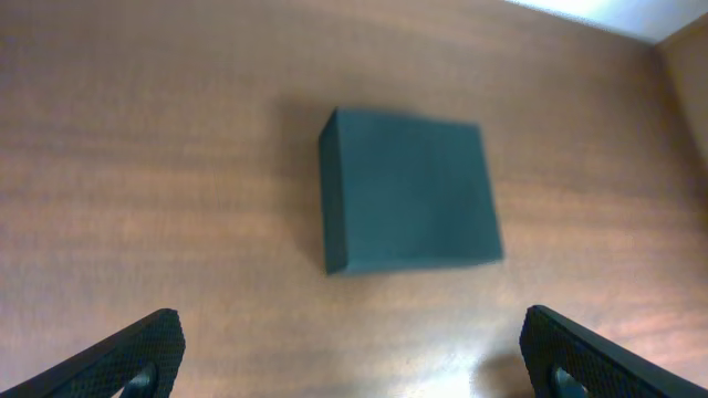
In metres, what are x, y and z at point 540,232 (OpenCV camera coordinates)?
(0.298, 0.053, 0.575)

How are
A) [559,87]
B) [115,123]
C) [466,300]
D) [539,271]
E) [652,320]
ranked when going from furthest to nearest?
[559,87] → [652,320] → [539,271] → [466,300] → [115,123]

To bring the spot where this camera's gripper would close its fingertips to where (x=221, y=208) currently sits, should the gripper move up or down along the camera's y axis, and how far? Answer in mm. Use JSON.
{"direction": "up", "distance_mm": 24}

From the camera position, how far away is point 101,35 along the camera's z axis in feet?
1.374

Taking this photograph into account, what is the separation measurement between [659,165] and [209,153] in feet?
2.889

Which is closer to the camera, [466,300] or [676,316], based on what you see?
[466,300]

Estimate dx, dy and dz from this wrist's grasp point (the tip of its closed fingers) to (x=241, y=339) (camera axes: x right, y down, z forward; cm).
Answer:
(-12.0, 11.5, 28.5)

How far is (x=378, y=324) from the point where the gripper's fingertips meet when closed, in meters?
0.364

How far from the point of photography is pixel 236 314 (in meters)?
0.386

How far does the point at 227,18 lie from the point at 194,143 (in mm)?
192

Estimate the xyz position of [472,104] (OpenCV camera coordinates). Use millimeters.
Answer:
(198, -161, 604)

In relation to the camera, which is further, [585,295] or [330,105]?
[585,295]

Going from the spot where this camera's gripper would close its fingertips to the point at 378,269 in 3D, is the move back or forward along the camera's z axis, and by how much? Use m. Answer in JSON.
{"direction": "forward", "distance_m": 0.295}

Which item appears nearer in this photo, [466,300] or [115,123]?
[115,123]

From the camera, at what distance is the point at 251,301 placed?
39.5 cm

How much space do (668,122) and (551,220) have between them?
501 mm

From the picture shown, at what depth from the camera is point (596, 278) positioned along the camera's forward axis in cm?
59.2

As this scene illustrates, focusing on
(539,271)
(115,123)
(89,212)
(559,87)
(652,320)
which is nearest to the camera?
(89,212)

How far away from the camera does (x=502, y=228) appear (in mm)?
550

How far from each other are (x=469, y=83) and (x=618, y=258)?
1.322ft

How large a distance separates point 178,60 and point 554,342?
1.623 ft

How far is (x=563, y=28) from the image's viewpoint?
77.4 cm

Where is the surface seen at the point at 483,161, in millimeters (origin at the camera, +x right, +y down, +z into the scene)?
(166, -49, 464)

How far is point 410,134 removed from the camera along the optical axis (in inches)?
17.08

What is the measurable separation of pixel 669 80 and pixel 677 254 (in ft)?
1.536

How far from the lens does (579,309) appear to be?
559 millimetres

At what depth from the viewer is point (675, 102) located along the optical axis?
0.852 m
